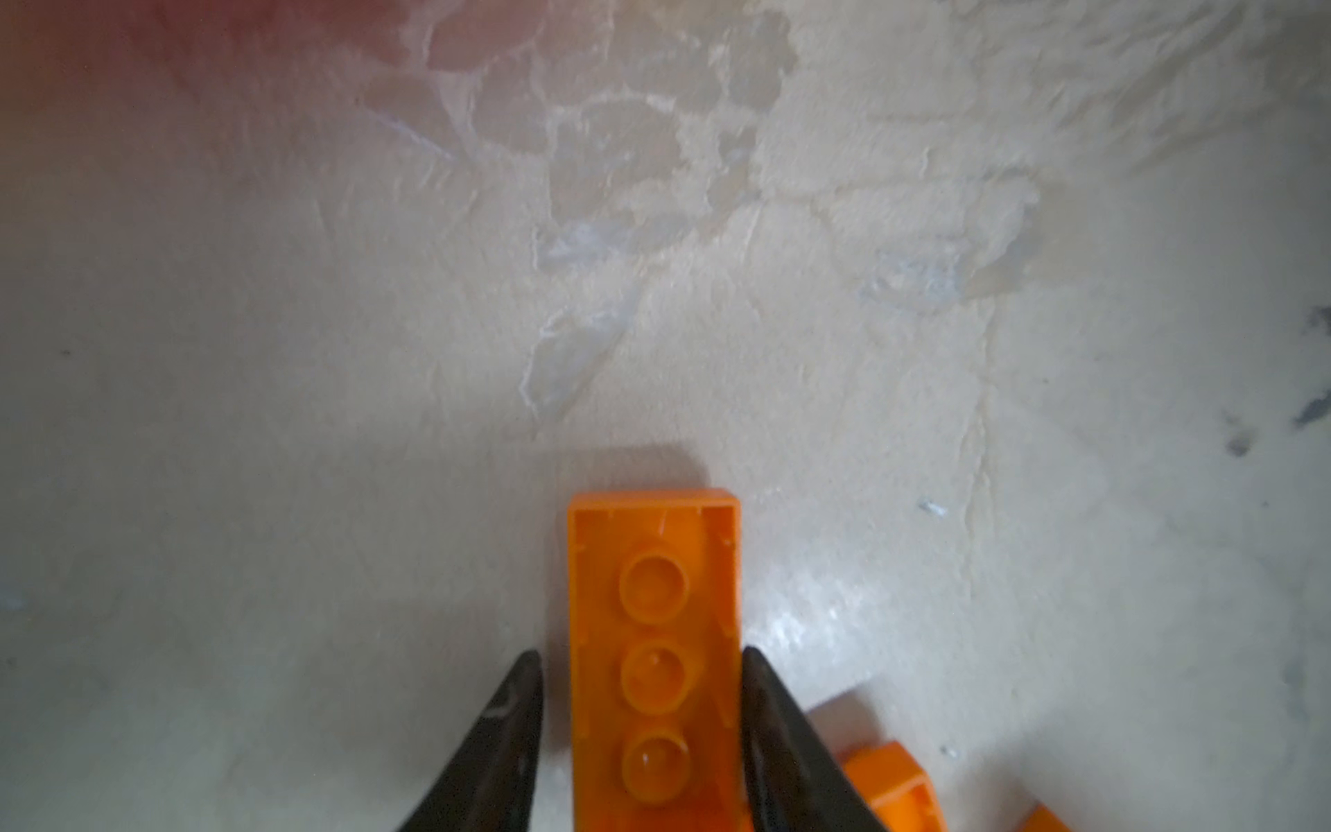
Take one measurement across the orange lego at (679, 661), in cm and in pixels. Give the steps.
Physical size ~ 3.1 cm
Edges: (570, 663), (740, 660)
Size in the image = sqrt((740 - 570)**2 + (663 - 660)**2) = 170 px
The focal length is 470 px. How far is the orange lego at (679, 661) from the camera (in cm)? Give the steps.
Distance from the camera = focal length * physical size / size in the image = 470 * 3.1 / 170 = 8.6 cm
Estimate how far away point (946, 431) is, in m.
0.104
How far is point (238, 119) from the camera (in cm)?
9.0
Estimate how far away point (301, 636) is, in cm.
9.4
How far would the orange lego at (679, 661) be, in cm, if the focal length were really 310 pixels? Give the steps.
Distance from the camera = focal length * physical size / size in the image = 310 * 3.1 / 170 = 5.7 cm
